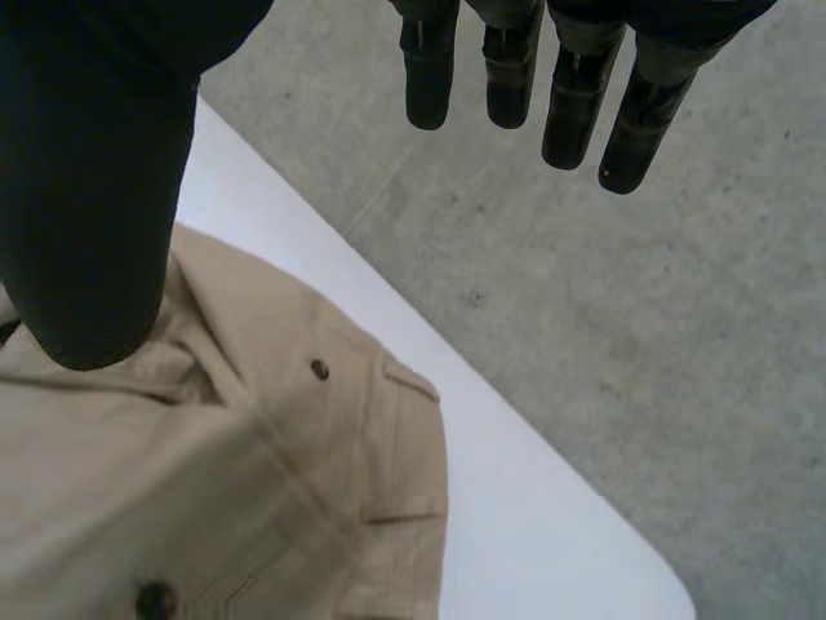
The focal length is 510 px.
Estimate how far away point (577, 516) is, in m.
0.585
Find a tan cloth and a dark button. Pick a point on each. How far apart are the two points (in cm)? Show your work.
Tan cloth: pixel (251, 465), depth ~ 27.1 cm
Dark button: pixel (164, 599), depth ~ 21.3 cm
Difference in the image plane ~ 4.4 cm
Depth difference = 27.1 - 21.3 = 5.8 cm
Distance = sqrt(difference in the image plane**2 + depth difference**2) = sqrt(4.4**2 + 5.8**2) = 7.3 cm
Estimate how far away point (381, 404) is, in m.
0.382
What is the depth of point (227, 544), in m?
0.245
